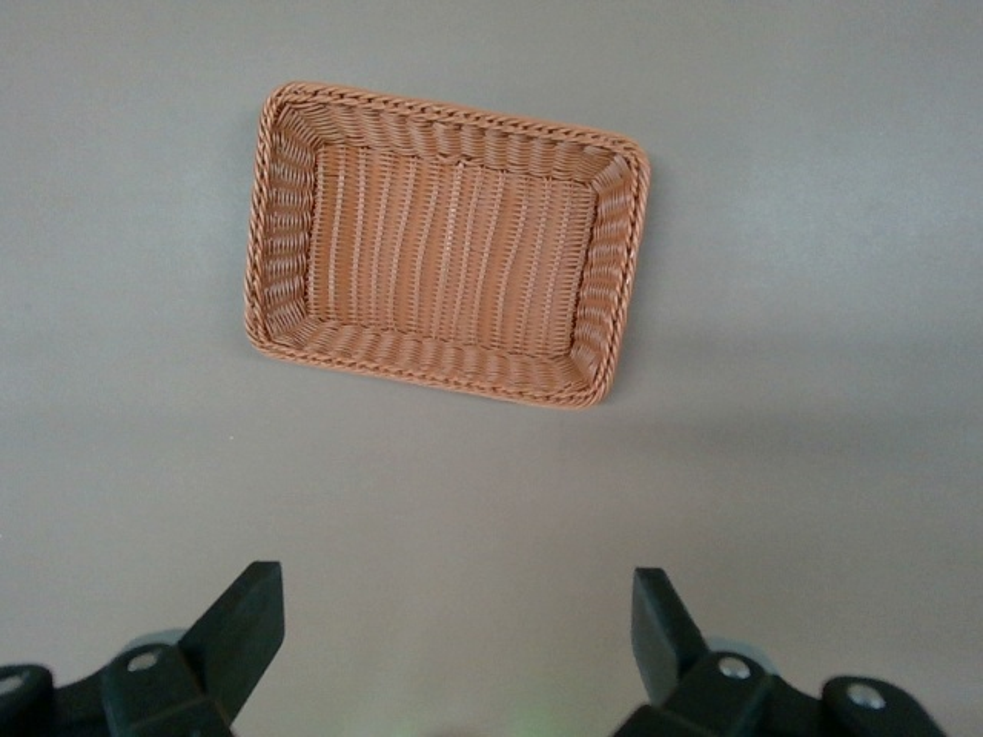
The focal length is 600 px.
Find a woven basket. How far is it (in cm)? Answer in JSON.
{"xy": [438, 244], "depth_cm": 58.6}
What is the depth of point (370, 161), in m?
0.574
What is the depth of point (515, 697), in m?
0.677
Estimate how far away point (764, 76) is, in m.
0.554
